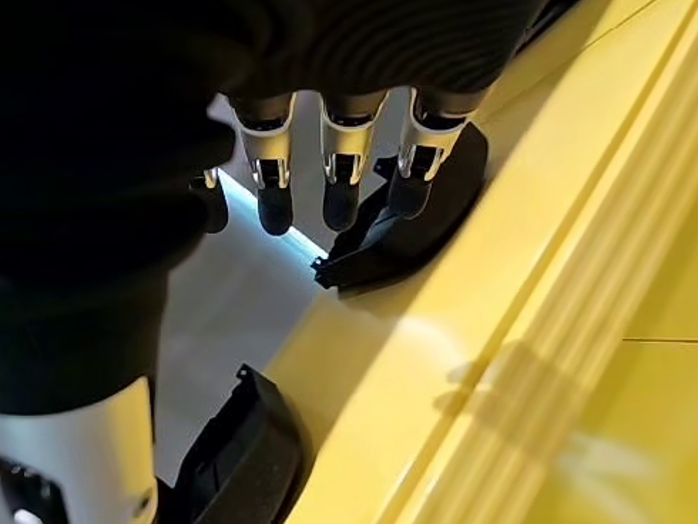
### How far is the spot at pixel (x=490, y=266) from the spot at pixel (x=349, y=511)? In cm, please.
13.0 centimetres

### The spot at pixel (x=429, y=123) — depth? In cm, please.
13.1 centimetres

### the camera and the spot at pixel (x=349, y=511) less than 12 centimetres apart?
No

